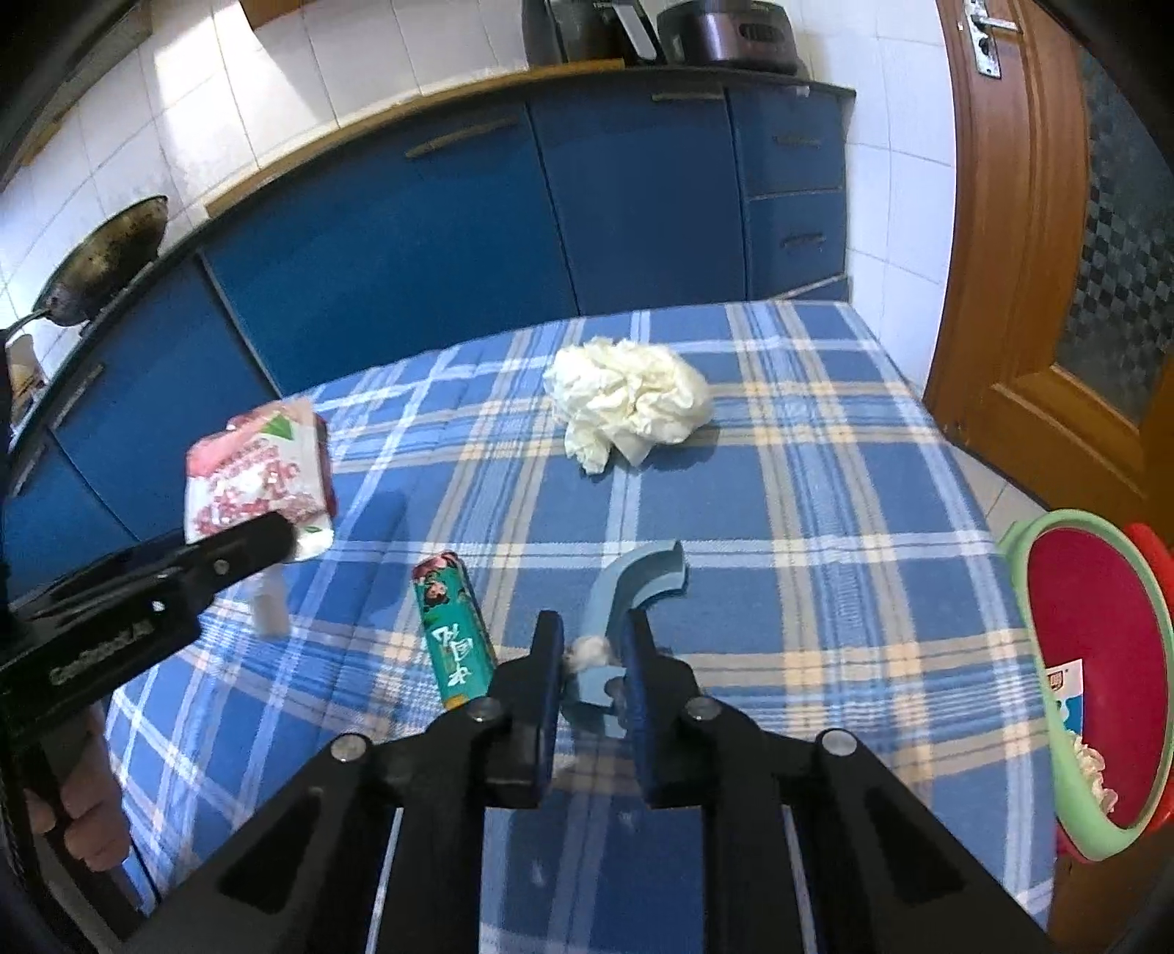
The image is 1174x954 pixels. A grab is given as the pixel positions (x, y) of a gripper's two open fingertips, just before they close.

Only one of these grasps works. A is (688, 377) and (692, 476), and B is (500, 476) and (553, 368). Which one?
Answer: A

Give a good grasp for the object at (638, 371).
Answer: [[539, 430], [724, 402]]

